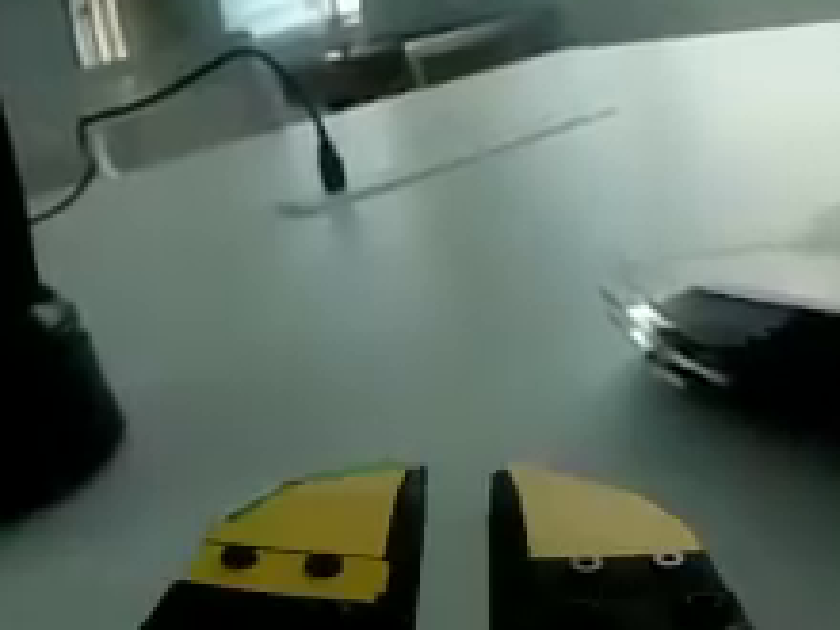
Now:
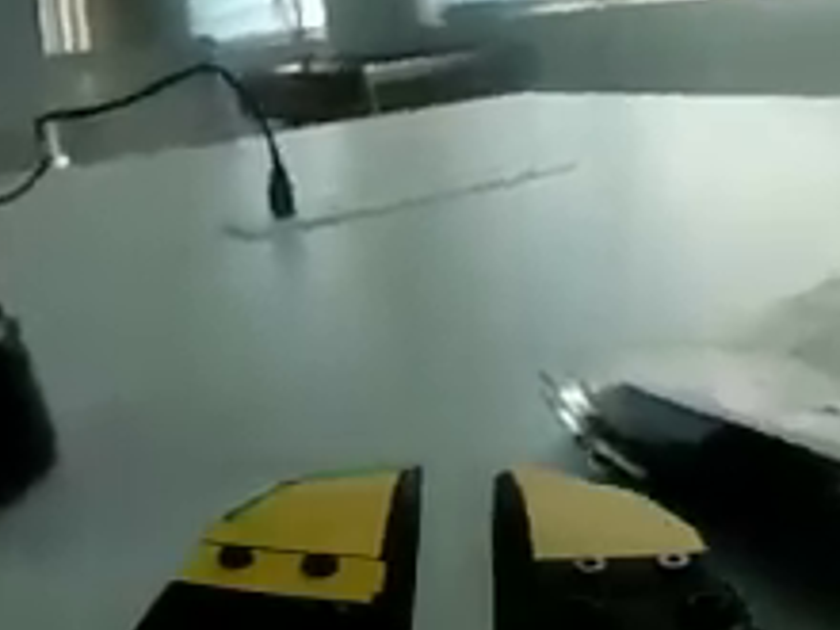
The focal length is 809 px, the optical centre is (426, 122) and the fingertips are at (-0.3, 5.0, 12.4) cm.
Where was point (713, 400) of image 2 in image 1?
[783, 291]
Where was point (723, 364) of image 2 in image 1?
[787, 261]
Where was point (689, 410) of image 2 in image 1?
[760, 303]
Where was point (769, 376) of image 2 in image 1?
[835, 265]
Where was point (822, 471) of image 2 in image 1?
out of view
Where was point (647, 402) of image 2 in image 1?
[717, 303]
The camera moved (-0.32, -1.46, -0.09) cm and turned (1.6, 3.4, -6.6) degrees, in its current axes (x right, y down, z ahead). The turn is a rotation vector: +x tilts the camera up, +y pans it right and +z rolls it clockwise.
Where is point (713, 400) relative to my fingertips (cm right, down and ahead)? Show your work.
Same point in image 1: (783, 291)
Lens distortion: too large to triangulate
Depth by eye ≈ 19.8 cm
Right of the camera ≈ 7.7 cm
Down from the camera ≈ 7.5 cm
From the fingertips = (right, down, depth) − fingertips = (7.7, 7.5, 19.8) − (-0.3, 5.0, 12.4) = (8.0, 2.5, 7.4) cm
Between the fingers? no
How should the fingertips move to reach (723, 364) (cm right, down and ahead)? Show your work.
Same point in image 1: (787, 261)
Lens distortion: too large to triangulate
Depth by eye ≈ 22.9 cm
Right of the camera ≈ 9.1 cm
Down from the camera ≈ 7.5 cm
From the fingertips = (right, down, depth) − fingertips = (9.1, 7.5, 22.9) − (-0.3, 5.0, 12.4) = (9.4, 2.5, 10.5) cm
Between the fingers? no
